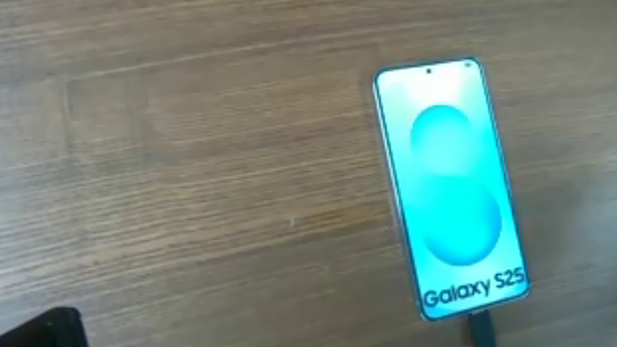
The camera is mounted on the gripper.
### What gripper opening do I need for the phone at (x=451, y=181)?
Looks like 0.07 metres.

